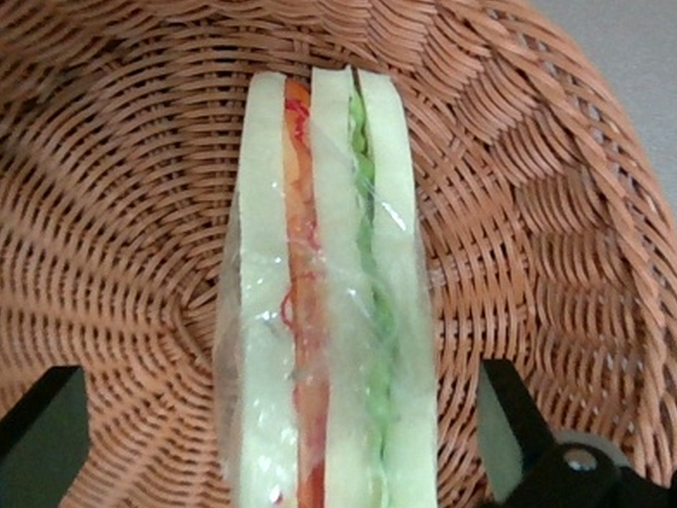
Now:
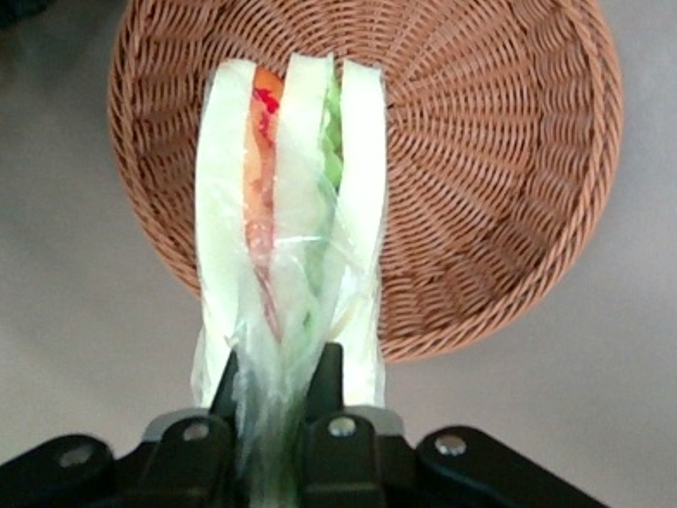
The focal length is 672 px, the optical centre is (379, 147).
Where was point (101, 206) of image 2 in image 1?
out of view
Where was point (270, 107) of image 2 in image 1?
moved
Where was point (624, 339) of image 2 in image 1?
out of view
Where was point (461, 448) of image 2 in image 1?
on the gripper
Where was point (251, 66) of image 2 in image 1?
moved
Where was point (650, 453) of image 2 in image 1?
out of view
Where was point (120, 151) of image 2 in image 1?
out of view
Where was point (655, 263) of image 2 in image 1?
out of view
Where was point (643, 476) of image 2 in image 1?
out of view
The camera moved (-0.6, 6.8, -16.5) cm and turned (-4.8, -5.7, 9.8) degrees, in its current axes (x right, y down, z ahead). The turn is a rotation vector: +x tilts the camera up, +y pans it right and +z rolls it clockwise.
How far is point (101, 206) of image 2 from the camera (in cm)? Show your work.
Match in image 1: out of view, so can't triangulate
Estimated depth ≈ 46.7 cm
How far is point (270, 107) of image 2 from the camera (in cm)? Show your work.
Match in image 1: it moved, so can't triangulate
Estimated depth ≈ 17.6 cm
